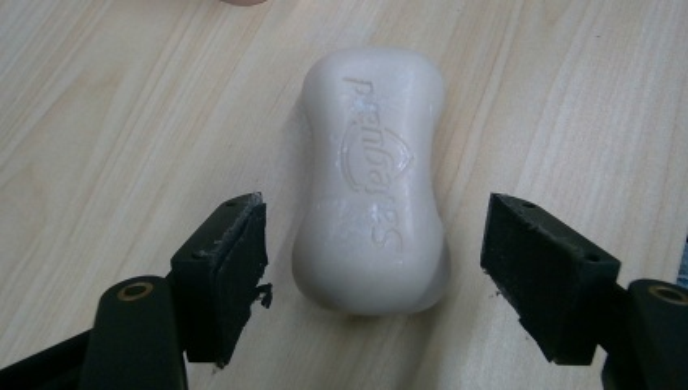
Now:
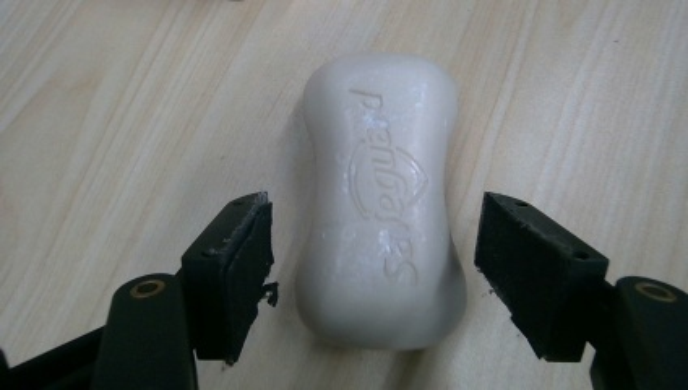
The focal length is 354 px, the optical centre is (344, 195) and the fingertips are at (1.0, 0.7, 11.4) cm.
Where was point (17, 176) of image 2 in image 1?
[46, 163]
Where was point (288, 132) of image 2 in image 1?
[290, 122]
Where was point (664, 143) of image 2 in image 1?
[645, 130]
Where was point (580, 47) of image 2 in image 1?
[563, 42]
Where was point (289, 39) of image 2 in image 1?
[292, 39]
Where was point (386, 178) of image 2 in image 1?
[375, 155]
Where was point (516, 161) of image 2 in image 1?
[503, 147]
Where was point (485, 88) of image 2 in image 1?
[474, 80]
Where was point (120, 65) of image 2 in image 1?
[140, 64]
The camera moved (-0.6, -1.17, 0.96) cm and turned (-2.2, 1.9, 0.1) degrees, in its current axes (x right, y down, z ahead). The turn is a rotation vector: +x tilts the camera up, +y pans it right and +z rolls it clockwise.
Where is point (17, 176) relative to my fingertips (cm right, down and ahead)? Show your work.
In image 1: (46, 163)
Lens distortion: small
With the camera's turn undone = (46, 163) rotated by (2.2, -1.9, -0.1) degrees = (24, 149)
Disparity in y = 149 − 176 = -27 px
Pixels from centre = 149 − 195 = -46 px
Depth = (focal length × move down − pixels from centre × move ahead) / disparity = (354 × (-1.17) − (-46) × 0.96) / (-27) = (-414.18 − (-44.16)) / (-27) = -370.02 / (-27) = 13.7 cm
Right of the camera = (x − centre x) × depth / focal length = (17 − 344) × 13.7 / 354 = -12.7 cm
Down from the camera = (y − centre y) × depth / focal length = (176 − 195) × 13.7 / 354 = -0.7 cm
From the fingertips = (right, down, depth) − fingertips = (-12.7, -0.7, 13.7) − (1.0, 0.7, 11.4) = (-13.7, -1.4, 2.3) cm
Between the fingers? no
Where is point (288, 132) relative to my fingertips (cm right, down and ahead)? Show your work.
In image 1: (290, 122)
Lens distortion: small
With the camera's turn undone = (290, 122) rotated by (2.2, -1.9, -0.1) degrees = (277, 107)
Disparity in y = 107 − 132 = -25 px
Pixels from centre = 107 − 195 = -88 px
Depth = (focal length × move down − pixels from centre × move ahead) / disparity = (354 × (-1.17) − (-88) × 0.96) / (-25) = (-414.18 − (-84.48)) / (-25) = -329.7 / (-25) = 13.2 cm
Right of the camera = (x − centre x) × depth / focal length = (288 − 344) × 13.2 / 354 = -2.1 cm
Down from the camera = (y − centre y) × depth / focal length = (132 − 195) × 13.2 / 354 = -2.3 cm
From the fingertips = (right, down, depth) − fingertips = (-2.1, -2.3, 13.2) − (1.0, 0.7, 11.4) = (-3.1, -3.0, 1.8) cm
Between the fingers? no
